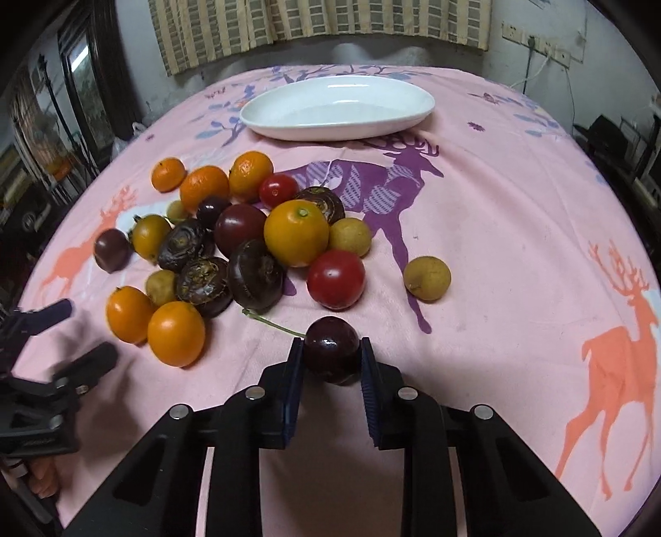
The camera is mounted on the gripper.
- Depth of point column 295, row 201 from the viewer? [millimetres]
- 127 millimetres.
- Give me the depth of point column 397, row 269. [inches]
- 5.9 inches.
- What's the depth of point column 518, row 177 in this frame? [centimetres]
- 19.4 centimetres.
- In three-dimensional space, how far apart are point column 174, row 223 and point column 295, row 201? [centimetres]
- 14.1 centimetres.
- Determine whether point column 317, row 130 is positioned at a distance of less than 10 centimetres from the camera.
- No.
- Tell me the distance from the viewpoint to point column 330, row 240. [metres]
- 0.149 metres.
